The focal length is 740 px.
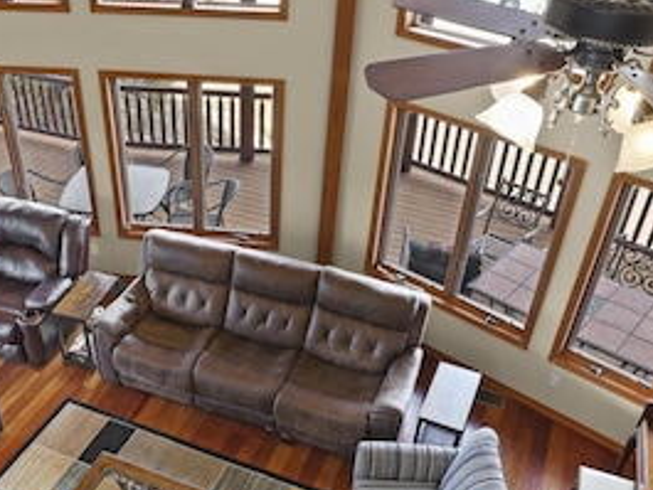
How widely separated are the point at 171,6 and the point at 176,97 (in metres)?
2.32

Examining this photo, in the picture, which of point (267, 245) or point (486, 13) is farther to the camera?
point (267, 245)

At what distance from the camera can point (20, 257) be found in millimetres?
6406

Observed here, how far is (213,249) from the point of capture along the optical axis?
5.98m

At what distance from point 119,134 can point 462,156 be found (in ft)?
12.2

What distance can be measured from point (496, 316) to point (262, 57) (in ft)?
9.25

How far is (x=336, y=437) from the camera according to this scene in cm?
536

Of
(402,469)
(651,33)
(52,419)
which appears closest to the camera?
(651,33)

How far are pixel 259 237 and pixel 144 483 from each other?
2923 millimetres

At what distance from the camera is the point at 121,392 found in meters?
5.93

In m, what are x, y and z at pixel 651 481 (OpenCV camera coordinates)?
(1.91, 1.43, 4.57)

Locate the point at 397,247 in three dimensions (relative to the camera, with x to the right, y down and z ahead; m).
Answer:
(0.60, 0.04, 6.77)

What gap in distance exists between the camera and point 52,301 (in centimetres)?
607

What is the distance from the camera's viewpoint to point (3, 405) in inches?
224

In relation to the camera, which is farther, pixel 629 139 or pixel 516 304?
pixel 516 304

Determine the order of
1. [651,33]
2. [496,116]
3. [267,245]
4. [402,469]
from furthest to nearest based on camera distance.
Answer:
1. [267,245]
2. [402,469]
3. [496,116]
4. [651,33]

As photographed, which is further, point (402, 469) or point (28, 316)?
point (28, 316)

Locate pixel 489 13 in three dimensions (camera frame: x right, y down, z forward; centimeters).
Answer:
(45, -66, 225)

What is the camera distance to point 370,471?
15.5 feet

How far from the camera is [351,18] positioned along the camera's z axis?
5.56 m

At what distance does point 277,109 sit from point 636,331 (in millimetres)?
3315

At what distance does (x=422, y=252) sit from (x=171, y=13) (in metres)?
2.88

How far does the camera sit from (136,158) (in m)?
8.39
